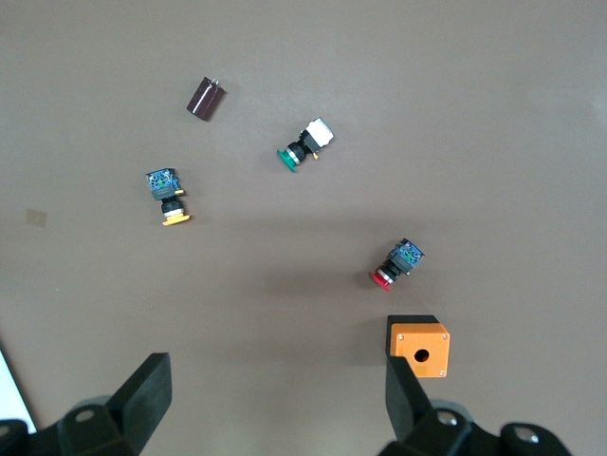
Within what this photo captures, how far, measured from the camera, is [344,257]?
0.565 metres

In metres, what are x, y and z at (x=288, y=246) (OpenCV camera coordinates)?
(-0.026, 0.026, 0.562)

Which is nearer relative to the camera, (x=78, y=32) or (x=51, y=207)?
(x=78, y=32)

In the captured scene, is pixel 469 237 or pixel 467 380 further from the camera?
pixel 467 380

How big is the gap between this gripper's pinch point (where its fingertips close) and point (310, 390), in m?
0.494

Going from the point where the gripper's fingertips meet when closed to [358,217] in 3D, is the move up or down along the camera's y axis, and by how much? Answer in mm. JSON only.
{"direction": "up", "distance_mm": 78}

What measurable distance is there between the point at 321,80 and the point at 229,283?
0.332m

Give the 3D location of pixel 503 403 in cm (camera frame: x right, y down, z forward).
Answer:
(33.3, 29.3, 61.3)

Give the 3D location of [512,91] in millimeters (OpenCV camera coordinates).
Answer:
(293, -195, 515)

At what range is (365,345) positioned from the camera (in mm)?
594

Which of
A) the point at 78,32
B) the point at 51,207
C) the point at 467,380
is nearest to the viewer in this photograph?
the point at 78,32

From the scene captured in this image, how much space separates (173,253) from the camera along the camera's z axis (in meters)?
0.565

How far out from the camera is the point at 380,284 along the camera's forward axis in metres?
0.553

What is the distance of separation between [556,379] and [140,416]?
699 millimetres

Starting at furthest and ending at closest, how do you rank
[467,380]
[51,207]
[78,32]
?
[467,380] > [51,207] > [78,32]

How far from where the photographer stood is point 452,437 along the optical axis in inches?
3.79

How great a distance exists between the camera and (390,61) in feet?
1.666

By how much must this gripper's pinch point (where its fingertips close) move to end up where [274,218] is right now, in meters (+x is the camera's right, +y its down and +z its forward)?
(-0.036, -0.077, 0.390)

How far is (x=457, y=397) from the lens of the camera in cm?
61.1

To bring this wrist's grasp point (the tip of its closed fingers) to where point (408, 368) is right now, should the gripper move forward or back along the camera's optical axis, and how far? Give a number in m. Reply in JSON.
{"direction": "back", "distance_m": 0.032}

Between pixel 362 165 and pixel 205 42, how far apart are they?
0.916 feet

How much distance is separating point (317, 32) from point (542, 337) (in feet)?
1.918

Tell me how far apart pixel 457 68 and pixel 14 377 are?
2.783ft

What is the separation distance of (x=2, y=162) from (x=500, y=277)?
0.774 metres

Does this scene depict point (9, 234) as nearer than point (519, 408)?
Yes

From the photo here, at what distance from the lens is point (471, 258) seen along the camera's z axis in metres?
0.564

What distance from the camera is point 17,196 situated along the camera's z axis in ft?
1.799
